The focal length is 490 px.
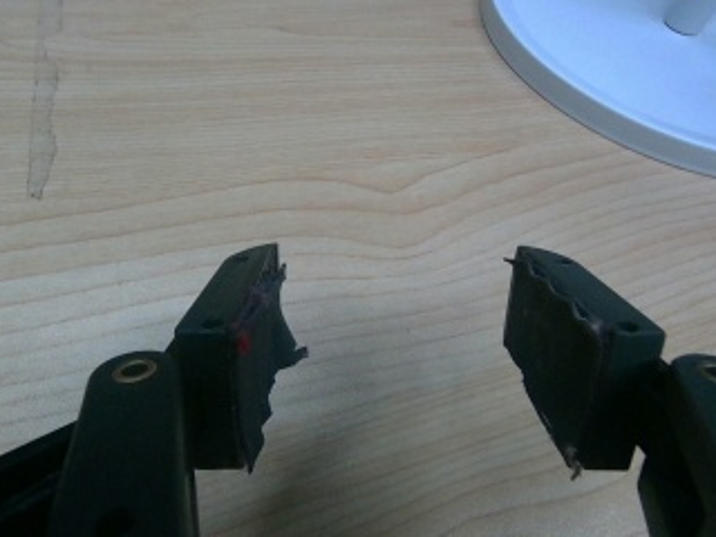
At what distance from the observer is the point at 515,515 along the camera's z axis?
4.73 inches

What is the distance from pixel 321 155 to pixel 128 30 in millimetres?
112

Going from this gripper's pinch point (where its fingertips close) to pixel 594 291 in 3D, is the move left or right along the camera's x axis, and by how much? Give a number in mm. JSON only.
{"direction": "right", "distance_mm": 32}

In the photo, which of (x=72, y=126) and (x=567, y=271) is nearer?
(x=567, y=271)

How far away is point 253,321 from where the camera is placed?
77 millimetres

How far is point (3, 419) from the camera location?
0.385 feet

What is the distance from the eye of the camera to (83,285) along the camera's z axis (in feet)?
0.46

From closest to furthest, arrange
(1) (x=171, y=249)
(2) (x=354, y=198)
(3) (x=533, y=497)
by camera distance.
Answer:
(3) (x=533, y=497)
(1) (x=171, y=249)
(2) (x=354, y=198)

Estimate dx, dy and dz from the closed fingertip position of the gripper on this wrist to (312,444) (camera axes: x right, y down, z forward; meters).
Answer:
(-0.020, 0.039, 0.011)

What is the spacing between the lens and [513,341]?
10.4 centimetres

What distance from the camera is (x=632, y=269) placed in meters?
0.17

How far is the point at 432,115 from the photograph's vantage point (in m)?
0.20

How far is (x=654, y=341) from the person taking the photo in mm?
73

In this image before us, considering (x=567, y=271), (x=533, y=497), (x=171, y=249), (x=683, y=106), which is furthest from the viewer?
(x=683, y=106)

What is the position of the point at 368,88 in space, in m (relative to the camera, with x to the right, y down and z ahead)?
(0.004, -0.078, 0.209)

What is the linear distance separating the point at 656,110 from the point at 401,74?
0.359 feet

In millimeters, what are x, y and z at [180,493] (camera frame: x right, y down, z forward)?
(-19, 24, 50)

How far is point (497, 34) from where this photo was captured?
23.3 cm

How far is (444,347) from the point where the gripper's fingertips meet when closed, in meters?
0.04

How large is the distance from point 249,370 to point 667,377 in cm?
6.3

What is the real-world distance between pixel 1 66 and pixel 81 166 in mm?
69

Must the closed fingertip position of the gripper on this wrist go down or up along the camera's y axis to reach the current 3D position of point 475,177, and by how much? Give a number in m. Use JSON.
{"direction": "up", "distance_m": 0.041}

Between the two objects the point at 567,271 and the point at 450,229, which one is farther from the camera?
the point at 450,229

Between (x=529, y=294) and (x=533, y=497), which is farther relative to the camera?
(x=533, y=497)

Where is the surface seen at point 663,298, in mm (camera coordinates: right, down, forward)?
(104, 10, 165)

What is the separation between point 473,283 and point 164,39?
17.0 centimetres

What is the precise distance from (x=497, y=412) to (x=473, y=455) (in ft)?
0.05
